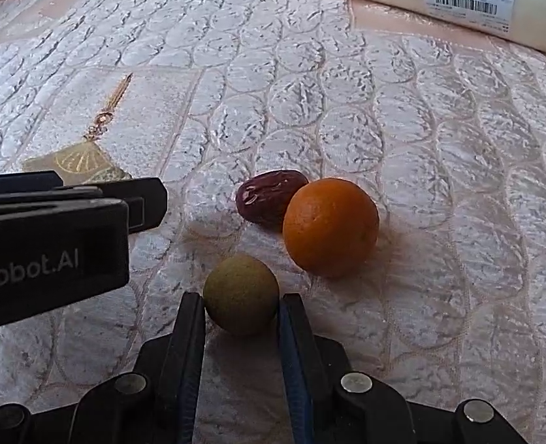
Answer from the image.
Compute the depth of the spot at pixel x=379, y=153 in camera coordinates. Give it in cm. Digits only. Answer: 17.3
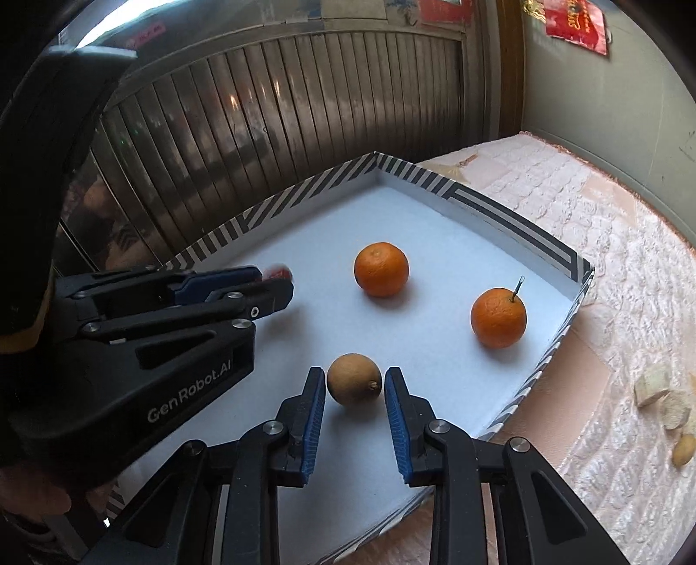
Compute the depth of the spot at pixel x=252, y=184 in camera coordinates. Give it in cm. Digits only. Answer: 30.4
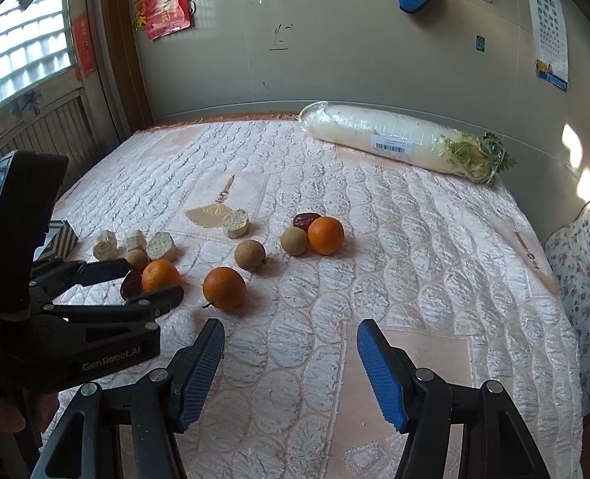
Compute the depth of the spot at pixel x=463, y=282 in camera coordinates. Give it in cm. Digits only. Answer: 19.1
